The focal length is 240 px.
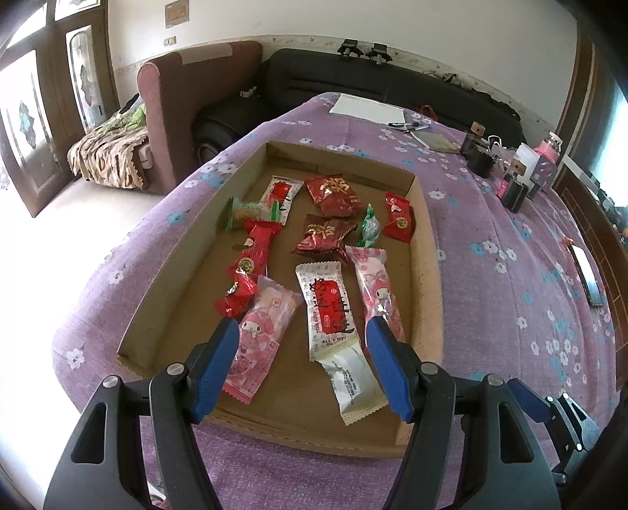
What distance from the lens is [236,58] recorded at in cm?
109.3

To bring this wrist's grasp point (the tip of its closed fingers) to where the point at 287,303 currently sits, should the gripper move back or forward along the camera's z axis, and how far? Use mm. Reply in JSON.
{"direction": "forward", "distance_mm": 44}

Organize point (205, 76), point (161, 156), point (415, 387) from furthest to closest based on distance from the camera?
point (161, 156)
point (205, 76)
point (415, 387)

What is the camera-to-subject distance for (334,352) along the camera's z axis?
0.157m

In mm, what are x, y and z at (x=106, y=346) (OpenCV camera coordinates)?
(-162, 73, 141)

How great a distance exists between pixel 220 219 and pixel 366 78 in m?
1.473

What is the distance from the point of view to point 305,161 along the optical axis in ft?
0.985

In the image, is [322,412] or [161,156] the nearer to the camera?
[322,412]

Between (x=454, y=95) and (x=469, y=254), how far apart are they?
1.464 metres

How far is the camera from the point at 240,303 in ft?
0.552

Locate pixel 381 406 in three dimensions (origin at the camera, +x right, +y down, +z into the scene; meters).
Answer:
(0.054, 0.101, 0.136)

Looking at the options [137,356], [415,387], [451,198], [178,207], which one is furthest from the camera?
[451,198]

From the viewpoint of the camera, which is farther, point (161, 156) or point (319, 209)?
point (161, 156)

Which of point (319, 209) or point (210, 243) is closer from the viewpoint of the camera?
point (210, 243)

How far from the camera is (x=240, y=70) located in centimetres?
117.2

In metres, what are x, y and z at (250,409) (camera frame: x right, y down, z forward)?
(-0.035, 0.101, 0.137)

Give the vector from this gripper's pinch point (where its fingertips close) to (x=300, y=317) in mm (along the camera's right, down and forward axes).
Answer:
(-2, 11, 53)

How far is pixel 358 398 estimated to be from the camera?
0.135 meters

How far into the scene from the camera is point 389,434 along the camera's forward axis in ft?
0.422

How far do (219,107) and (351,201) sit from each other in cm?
128.8

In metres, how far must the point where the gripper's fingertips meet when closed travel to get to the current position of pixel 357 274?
0.076

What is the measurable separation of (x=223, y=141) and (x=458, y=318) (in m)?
1.300

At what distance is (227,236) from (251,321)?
0.341ft

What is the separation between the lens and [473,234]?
26.8 cm

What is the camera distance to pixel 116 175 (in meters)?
1.295

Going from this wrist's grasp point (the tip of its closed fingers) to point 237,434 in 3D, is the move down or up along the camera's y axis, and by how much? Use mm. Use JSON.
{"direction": "down", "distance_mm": 78}

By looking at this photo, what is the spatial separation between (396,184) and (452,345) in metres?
0.206
